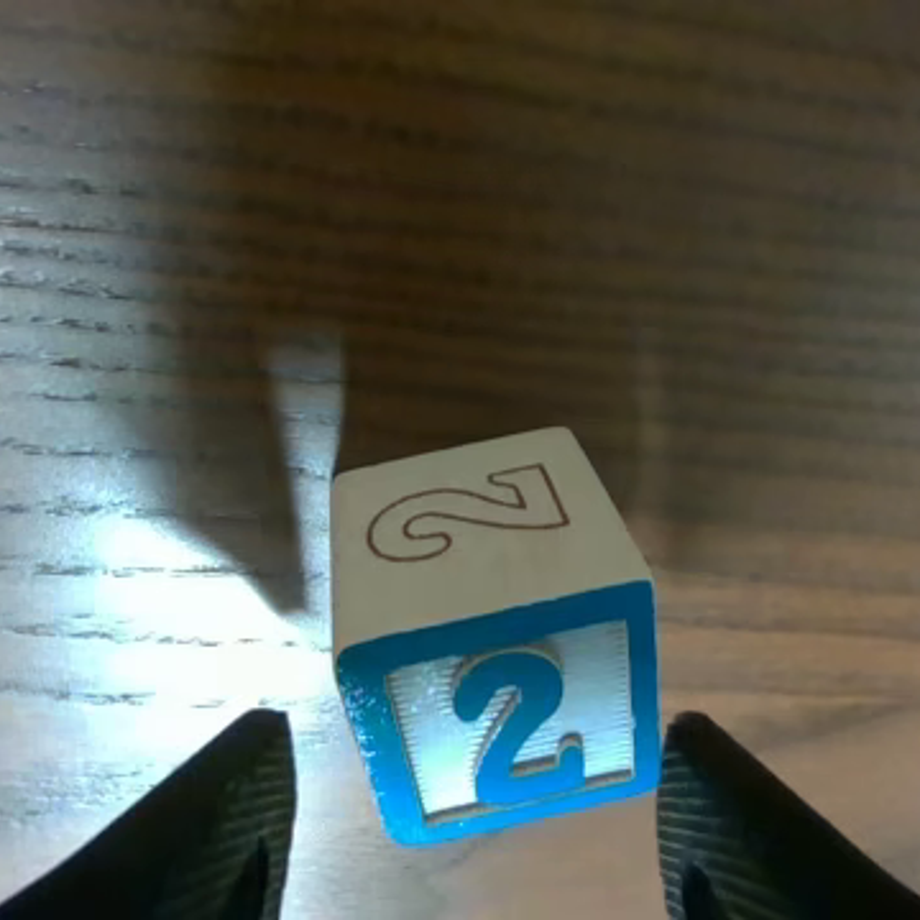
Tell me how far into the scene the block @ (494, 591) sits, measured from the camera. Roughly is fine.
Roughly 3 inches.
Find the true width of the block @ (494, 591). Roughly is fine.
About 1 inch, judging by the image.
